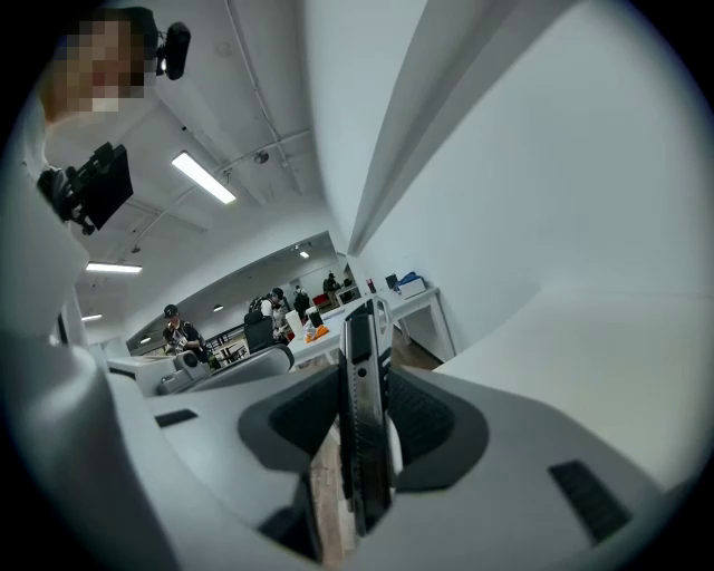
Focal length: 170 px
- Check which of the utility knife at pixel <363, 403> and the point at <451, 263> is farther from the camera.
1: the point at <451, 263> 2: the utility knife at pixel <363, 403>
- 1
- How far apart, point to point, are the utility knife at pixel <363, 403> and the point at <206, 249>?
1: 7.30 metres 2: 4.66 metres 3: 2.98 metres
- 2
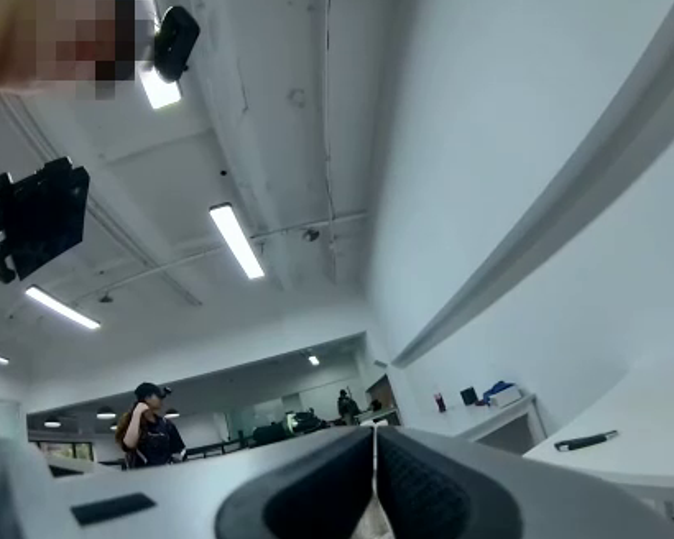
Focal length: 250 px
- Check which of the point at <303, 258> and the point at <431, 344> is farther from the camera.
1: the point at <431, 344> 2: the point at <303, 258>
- 2
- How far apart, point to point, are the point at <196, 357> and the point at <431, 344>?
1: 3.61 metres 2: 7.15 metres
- 1
